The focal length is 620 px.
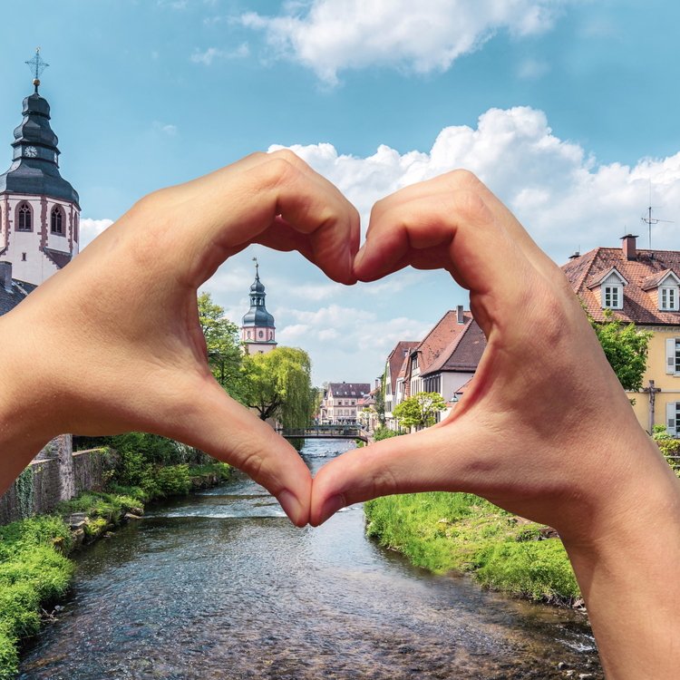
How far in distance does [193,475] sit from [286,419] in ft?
57.7

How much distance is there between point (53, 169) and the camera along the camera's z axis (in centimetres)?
5266

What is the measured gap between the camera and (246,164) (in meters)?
1.67

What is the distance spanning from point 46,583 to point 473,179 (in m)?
11.4

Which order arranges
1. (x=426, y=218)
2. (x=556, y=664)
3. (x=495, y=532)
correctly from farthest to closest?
(x=495, y=532)
(x=556, y=664)
(x=426, y=218)

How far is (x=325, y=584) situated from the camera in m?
12.3

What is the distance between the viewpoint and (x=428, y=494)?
59.0 feet

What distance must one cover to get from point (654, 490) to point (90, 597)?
11524mm

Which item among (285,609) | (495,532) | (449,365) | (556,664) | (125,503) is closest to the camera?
(556,664)

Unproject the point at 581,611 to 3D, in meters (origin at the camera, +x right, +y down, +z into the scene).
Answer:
(3.98, 4.47, 10.28)

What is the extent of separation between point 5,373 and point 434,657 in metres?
8.60

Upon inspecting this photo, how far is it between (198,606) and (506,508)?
1020 centimetres

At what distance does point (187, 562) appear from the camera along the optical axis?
44.6ft

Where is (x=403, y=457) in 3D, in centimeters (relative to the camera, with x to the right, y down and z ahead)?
(18, 32, 172)

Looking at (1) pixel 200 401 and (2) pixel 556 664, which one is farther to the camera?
(2) pixel 556 664

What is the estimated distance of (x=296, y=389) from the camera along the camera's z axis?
43125 millimetres

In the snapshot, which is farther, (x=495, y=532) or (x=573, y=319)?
(x=495, y=532)

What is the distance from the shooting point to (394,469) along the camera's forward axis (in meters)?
1.72

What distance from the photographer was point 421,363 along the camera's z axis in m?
38.1

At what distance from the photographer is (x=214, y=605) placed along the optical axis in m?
10.9

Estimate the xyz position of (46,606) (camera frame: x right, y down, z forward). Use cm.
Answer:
(-494, 448, 1052)

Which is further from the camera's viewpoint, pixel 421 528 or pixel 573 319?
pixel 421 528

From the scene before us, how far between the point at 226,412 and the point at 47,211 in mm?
55221
